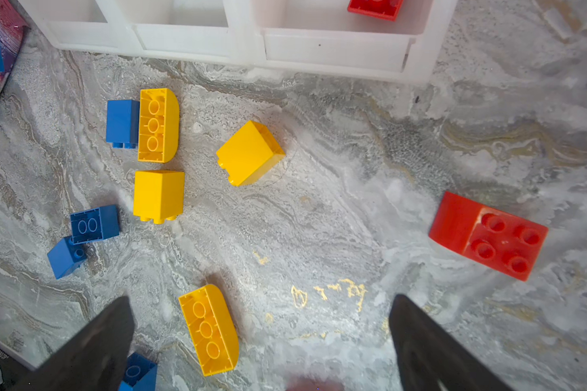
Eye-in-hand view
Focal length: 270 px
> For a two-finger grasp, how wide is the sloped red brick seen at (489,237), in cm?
3.1 centimeters
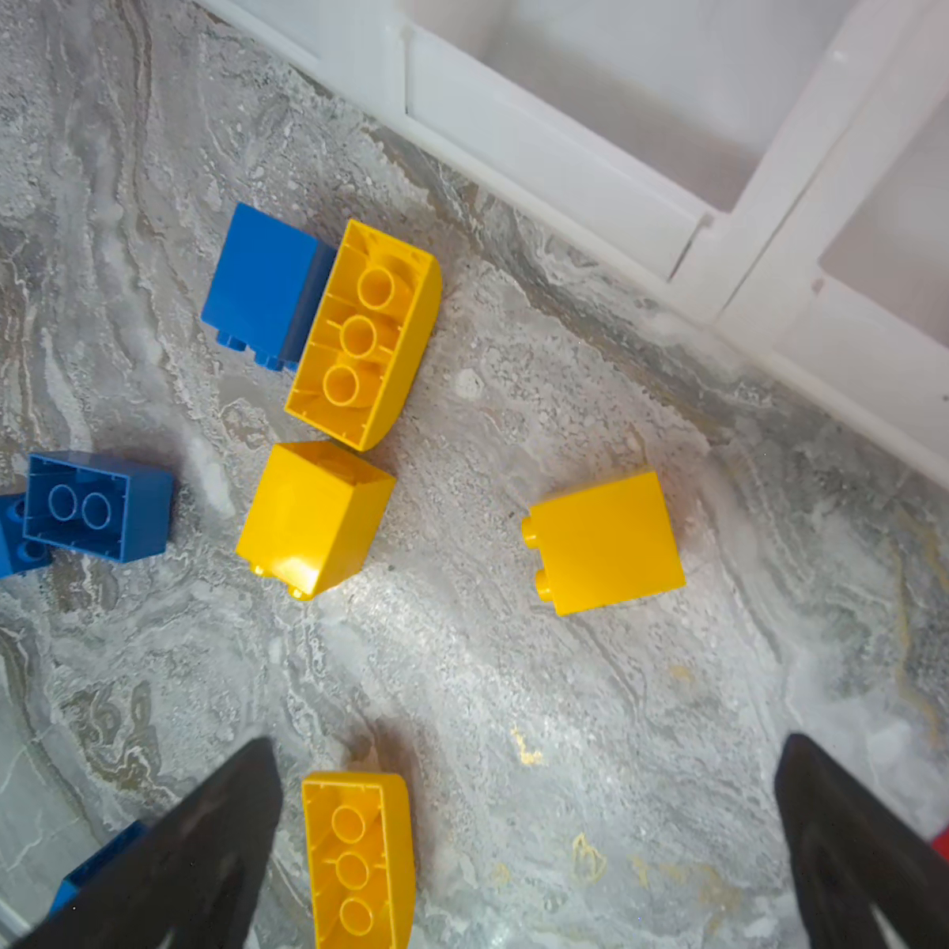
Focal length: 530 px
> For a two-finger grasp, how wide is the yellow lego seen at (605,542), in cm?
3.9 centimeters
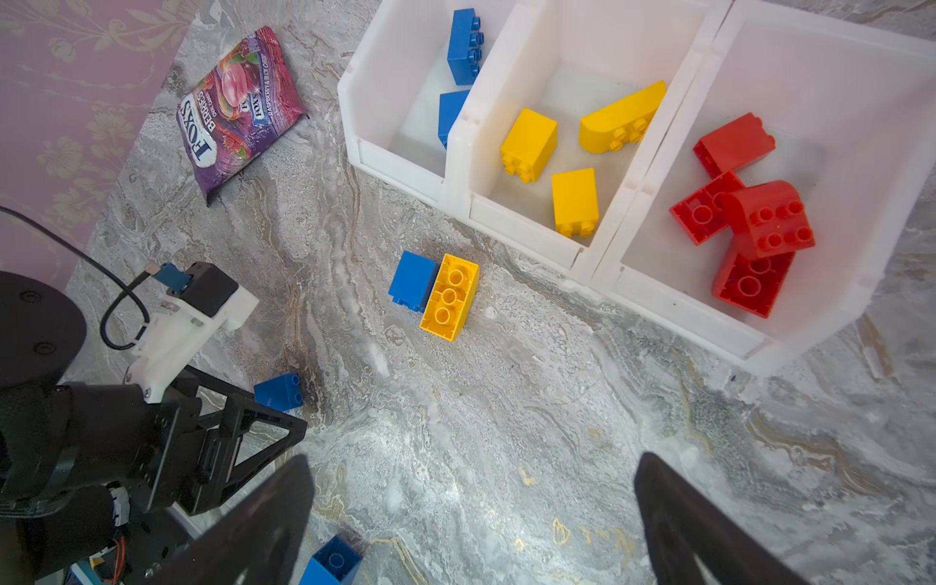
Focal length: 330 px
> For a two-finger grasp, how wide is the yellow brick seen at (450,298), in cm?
3.8 centimeters
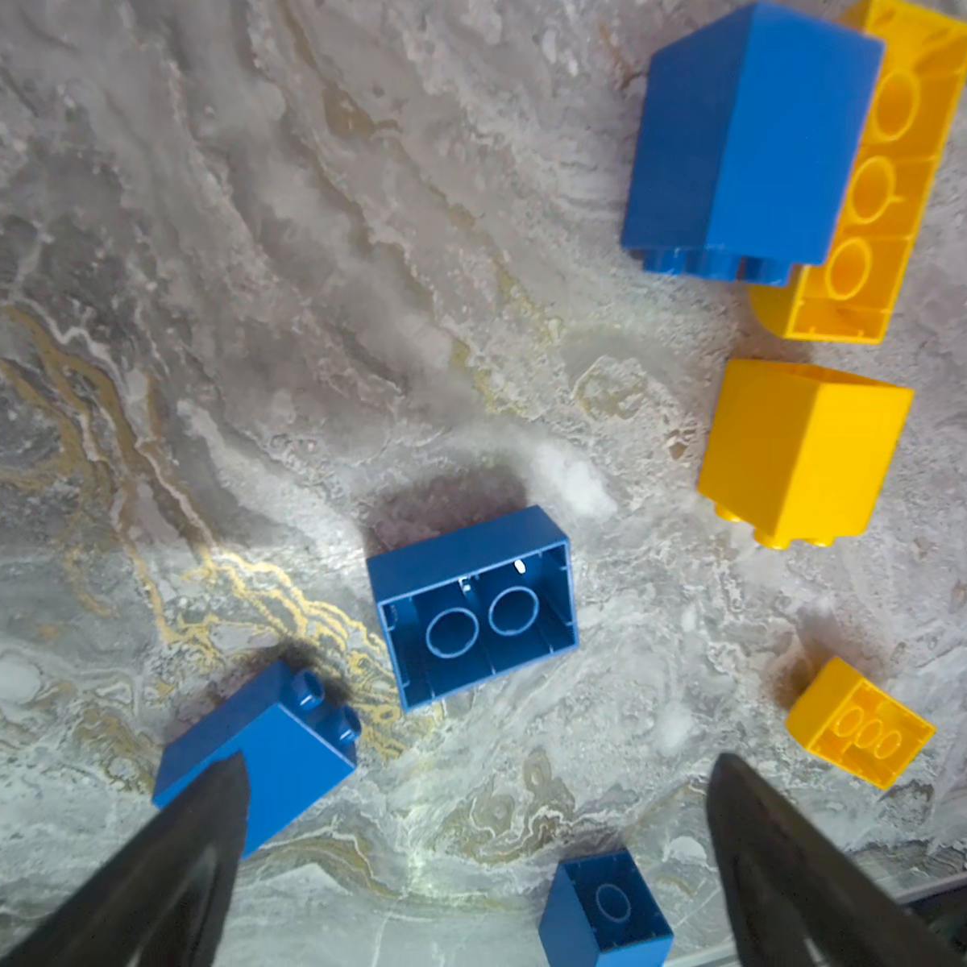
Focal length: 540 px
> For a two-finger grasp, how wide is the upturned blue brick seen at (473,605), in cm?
5.0 centimeters
